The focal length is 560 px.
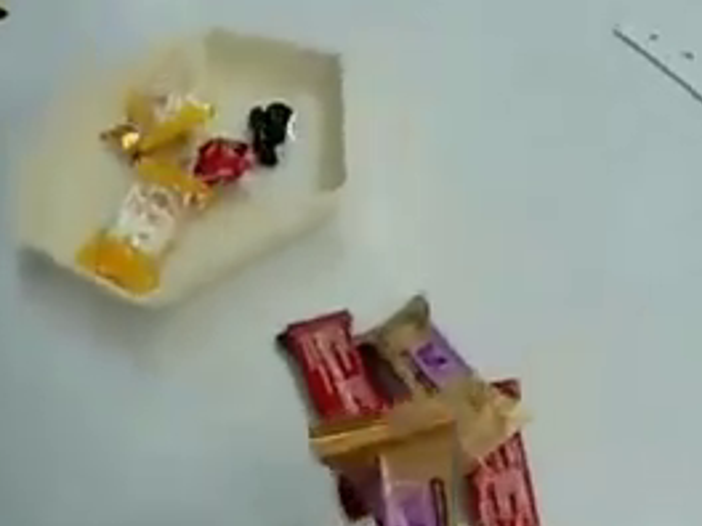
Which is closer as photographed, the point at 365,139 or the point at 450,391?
the point at 450,391

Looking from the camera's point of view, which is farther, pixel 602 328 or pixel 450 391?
pixel 602 328

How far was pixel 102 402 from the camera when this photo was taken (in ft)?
0.821

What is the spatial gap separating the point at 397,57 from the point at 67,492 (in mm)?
346

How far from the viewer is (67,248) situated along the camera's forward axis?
0.294m

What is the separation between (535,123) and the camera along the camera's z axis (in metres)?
0.341

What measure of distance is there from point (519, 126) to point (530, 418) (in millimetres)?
193

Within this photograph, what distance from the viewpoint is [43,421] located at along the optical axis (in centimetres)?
24.6

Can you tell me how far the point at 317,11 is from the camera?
432 mm

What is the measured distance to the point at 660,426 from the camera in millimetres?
223

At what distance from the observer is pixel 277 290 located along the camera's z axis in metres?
0.280

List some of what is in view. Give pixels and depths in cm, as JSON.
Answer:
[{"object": "tray", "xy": [317, 163], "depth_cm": 31.8}]

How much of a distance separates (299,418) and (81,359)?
0.399 ft

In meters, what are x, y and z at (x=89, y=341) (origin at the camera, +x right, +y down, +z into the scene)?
(-0.139, 0.039, 0.270)

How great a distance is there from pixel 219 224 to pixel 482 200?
14.5 centimetres

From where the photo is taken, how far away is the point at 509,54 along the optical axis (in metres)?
0.386

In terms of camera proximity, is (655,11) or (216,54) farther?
(655,11)

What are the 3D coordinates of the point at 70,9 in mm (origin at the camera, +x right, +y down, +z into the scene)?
(-300, -265, 491)
